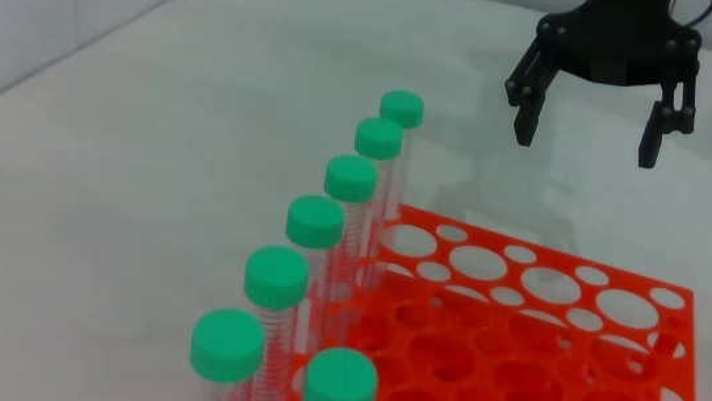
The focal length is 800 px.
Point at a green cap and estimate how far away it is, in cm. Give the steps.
Position in the image: (339, 380)
Edges: (304, 387), (376, 387)
Size in the image = 376 − 304 = 72 px
Real size ≈ 2.0 cm
Distance = focal length × real size / size in the image = 800 × 2.0 / 72 = 22.2 cm
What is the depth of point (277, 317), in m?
0.261
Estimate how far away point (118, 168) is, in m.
0.501
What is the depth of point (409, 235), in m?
0.411
